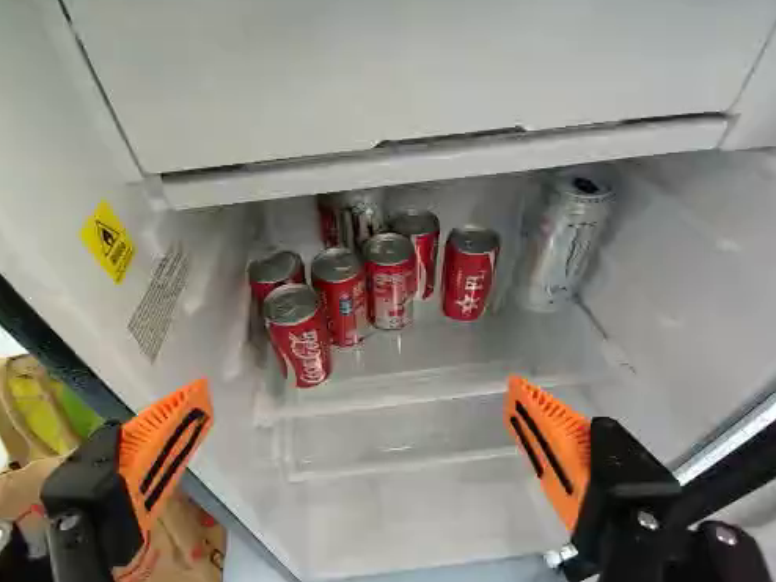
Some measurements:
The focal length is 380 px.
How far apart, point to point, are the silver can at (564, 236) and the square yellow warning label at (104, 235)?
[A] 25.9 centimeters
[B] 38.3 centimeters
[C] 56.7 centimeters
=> B
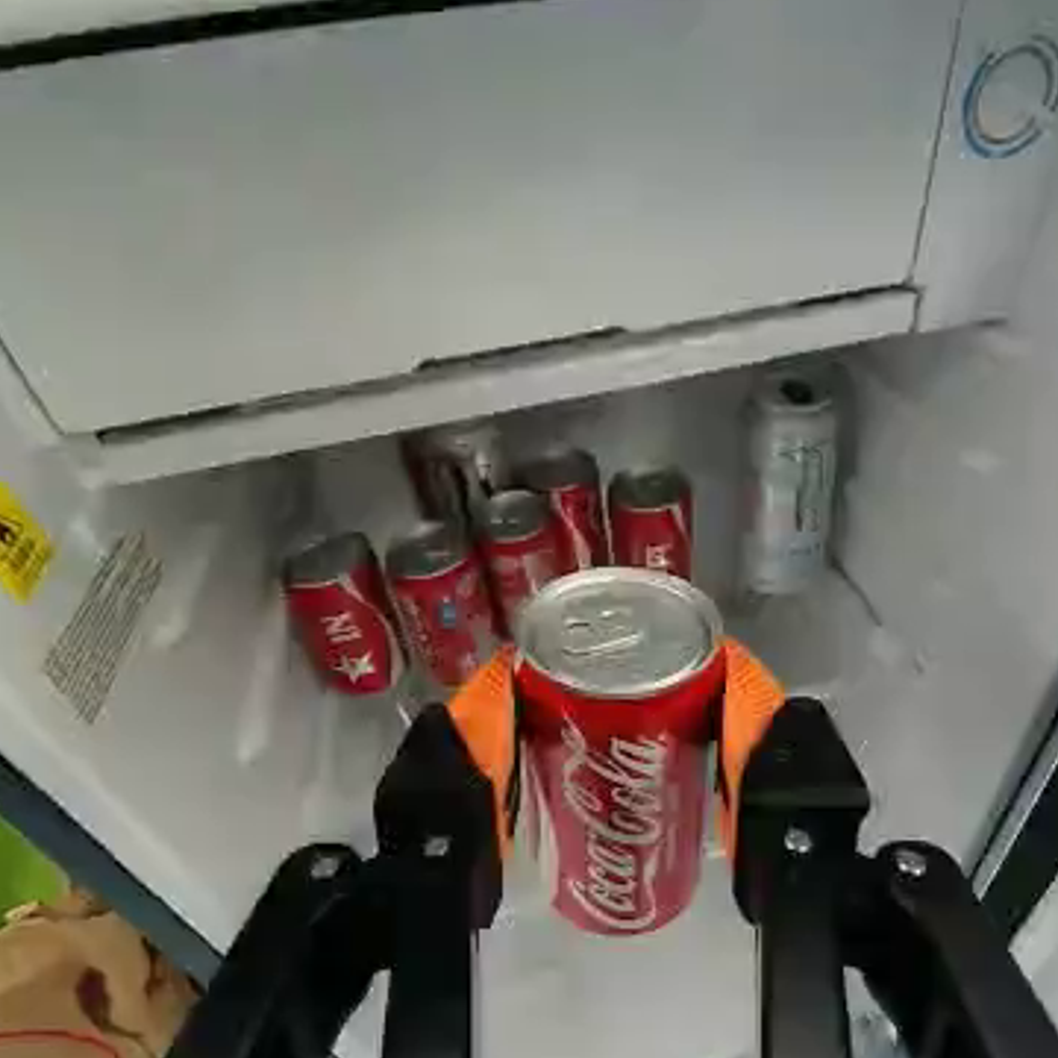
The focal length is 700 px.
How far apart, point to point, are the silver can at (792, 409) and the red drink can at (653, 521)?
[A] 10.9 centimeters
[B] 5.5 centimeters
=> A
